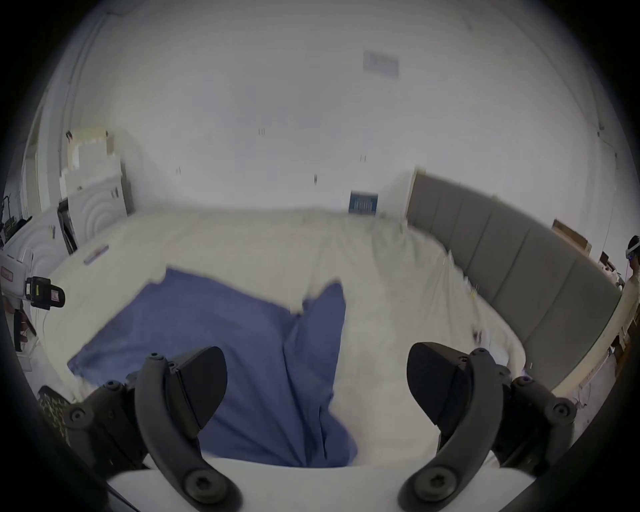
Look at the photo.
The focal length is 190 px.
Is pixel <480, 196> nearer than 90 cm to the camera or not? yes
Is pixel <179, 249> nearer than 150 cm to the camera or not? yes
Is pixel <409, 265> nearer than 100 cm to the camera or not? yes
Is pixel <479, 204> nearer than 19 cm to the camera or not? no
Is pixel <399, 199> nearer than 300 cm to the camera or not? yes
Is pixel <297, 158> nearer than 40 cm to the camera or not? no
